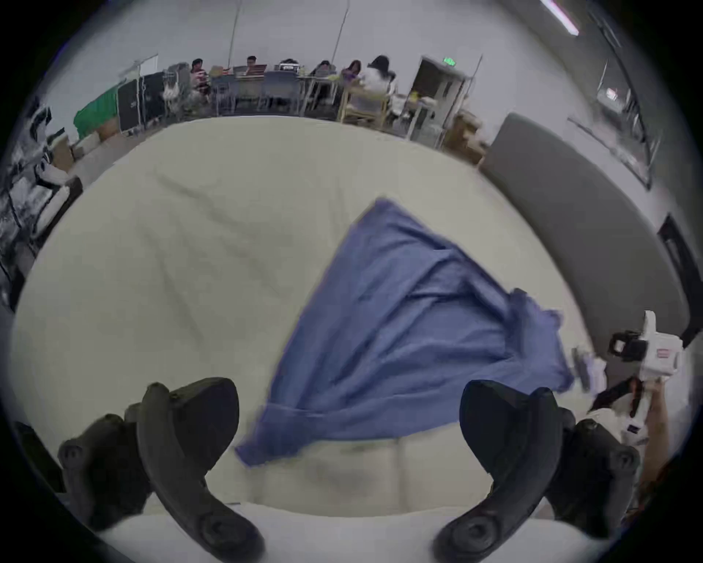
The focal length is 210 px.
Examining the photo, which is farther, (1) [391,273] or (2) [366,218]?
(2) [366,218]

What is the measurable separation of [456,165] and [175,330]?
1.338 metres

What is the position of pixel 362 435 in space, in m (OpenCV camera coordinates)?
(0.012, 0.166, 0.185)

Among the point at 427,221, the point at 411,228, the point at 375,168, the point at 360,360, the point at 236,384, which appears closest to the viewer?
the point at 236,384

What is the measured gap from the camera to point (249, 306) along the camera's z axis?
0.242 metres

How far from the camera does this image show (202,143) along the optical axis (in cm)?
50.3

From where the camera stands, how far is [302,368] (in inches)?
8.24

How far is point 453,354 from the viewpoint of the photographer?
0.260 m

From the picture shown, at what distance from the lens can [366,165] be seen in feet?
1.882

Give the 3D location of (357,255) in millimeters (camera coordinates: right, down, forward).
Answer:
(9, -42, 326)

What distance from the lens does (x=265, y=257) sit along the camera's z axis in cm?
28.9

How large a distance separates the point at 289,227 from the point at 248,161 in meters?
0.304

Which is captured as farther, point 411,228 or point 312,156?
point 312,156

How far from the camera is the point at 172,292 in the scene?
217 mm

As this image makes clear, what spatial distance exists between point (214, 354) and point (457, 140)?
6148 millimetres

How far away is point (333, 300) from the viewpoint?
27.1cm

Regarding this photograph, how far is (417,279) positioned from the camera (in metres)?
0.310

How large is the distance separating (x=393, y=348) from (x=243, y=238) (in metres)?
0.276

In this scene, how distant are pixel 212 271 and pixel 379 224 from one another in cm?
29.9

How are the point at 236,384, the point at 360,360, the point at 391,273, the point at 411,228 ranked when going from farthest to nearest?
the point at 411,228 > the point at 391,273 > the point at 360,360 > the point at 236,384

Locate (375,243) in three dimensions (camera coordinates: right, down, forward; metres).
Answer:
(0.040, -0.066, 0.350)

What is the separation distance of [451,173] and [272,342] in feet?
3.202

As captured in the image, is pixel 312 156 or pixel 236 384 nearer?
pixel 236 384
